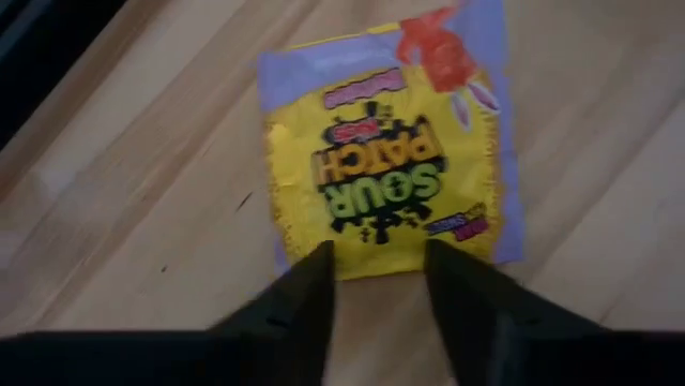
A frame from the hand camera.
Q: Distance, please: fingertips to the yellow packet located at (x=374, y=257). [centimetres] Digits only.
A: 0.9
